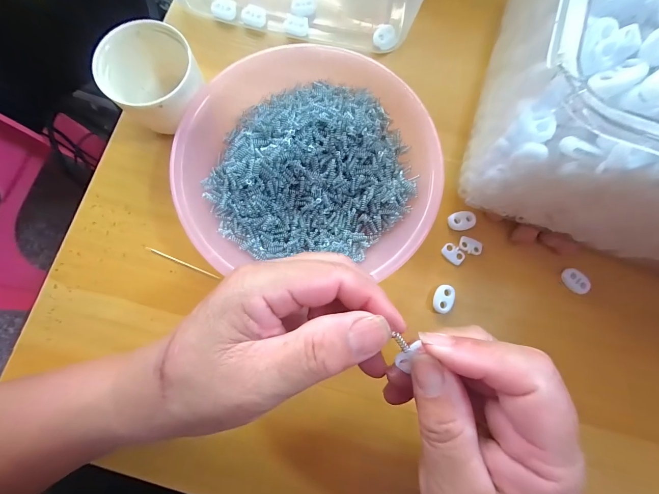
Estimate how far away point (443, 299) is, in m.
0.223
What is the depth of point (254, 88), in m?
0.208
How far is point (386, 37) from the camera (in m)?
0.260
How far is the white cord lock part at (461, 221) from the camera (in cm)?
23.7
